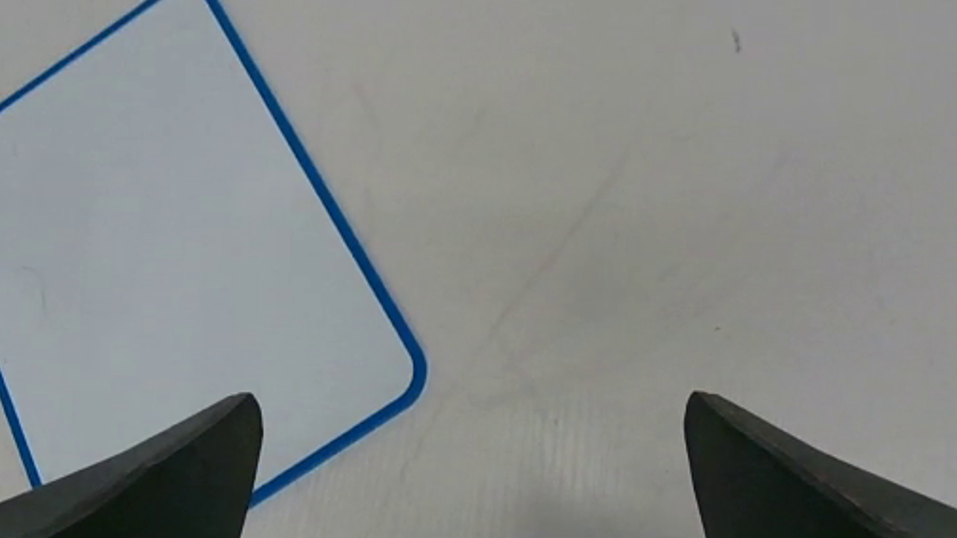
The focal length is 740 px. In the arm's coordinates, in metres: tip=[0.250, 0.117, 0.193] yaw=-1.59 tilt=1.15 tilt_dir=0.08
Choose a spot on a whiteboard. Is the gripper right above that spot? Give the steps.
Whiteboard: at (156, 252)
Where the gripper would land: (564, 471)
Gap right in the picture ≈ -0.215 m
Gap up in the picture ≈ 0.119 m
Picture right, in the arm's axes = (cos(yaw), sin(yaw)) = (cos(-1.59), sin(-1.59)) = (-0.019, -1.000)
Picture up, in the arm's axes = (-sin(yaw), cos(yaw)) = (1.000, -0.019)
Move = gap right × picture right + gap up × picture up = -0.215 × (-0.019, -1.000) + 0.119 × (1.000, -0.019) = (0.123, 0.213) m
New position = tip + move = (0.250, 0.117) + (0.123, 0.213) = (0.373, 0.330) m
Distance to move = √(0.123² + 0.213²) = 0.246 m
Lined up (within 0.02 m)? 0.246 ≥ 0.02, so no
